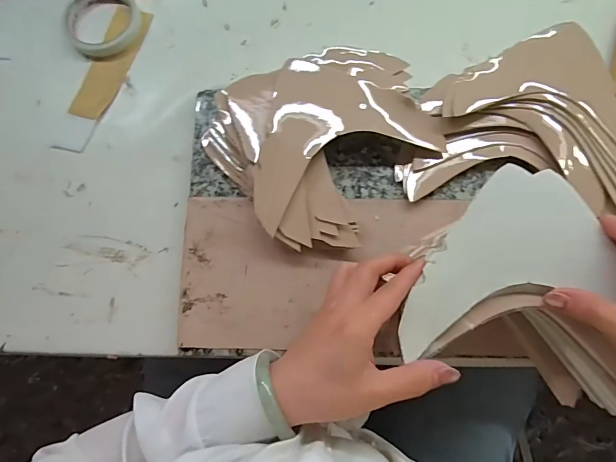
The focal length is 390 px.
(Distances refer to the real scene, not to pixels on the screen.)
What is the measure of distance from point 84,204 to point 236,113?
20.1 cm

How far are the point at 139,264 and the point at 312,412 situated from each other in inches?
9.61

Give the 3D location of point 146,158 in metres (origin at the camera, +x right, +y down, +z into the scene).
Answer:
(-0.178, -0.079, 0.426)

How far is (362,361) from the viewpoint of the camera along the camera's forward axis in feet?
0.90

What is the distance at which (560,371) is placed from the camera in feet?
1.15

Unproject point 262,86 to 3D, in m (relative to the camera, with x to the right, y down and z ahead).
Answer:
(-0.046, -0.143, 0.387)

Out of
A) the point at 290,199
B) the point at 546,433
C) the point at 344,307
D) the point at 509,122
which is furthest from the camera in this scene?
the point at 546,433

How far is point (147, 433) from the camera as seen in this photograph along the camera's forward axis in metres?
0.30

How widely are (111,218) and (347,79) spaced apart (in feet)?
0.95

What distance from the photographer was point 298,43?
0.47 m

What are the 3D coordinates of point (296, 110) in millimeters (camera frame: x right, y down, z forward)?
(-11, -114, 371)

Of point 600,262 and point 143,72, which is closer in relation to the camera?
point 600,262

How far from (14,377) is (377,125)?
4.174ft

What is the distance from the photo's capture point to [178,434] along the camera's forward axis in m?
0.29

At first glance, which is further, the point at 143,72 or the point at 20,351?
the point at 143,72

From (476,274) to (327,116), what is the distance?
0.20 meters

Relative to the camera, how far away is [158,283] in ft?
1.33

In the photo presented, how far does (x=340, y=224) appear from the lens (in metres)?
0.37

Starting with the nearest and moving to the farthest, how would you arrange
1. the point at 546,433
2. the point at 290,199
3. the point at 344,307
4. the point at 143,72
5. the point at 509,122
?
the point at 344,307 < the point at 290,199 < the point at 509,122 < the point at 143,72 < the point at 546,433

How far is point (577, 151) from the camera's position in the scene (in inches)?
15.34

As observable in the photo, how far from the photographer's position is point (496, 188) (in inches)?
12.51

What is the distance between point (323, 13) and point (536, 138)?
284 mm

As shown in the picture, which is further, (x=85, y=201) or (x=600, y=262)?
(x=85, y=201)
